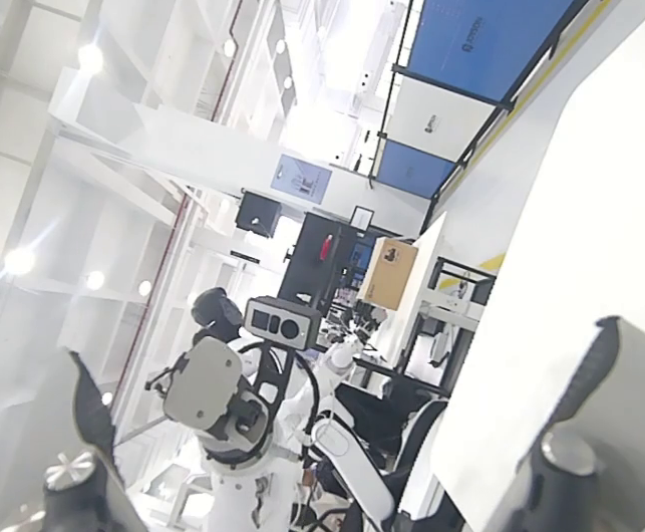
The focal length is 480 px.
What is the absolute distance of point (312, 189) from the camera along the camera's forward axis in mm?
5297

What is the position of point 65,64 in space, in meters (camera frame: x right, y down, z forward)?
(-2.285, -1.763, 4.352)

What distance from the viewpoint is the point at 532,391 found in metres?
0.431

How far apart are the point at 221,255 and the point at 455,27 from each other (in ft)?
13.994

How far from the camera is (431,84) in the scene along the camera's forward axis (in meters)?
4.130

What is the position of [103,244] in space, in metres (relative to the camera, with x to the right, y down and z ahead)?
(-2.646, -0.225, 5.642)

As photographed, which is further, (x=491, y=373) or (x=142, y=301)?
(x=142, y=301)

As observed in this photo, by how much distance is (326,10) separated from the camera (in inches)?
248.19

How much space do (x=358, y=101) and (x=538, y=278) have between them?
5.936 meters

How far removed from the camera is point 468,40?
3.560m

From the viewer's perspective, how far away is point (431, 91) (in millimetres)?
4191

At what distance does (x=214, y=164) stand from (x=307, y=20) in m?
2.563

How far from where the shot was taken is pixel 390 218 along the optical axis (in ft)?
18.291

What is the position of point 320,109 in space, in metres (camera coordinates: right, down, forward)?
(0.028, -2.040, 6.441)

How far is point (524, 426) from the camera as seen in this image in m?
0.417

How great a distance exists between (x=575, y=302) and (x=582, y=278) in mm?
25

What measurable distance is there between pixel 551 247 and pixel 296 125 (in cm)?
620.1

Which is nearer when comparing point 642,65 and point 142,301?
point 642,65

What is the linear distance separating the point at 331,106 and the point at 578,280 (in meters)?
6.339

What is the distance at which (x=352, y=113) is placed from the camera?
6346 millimetres
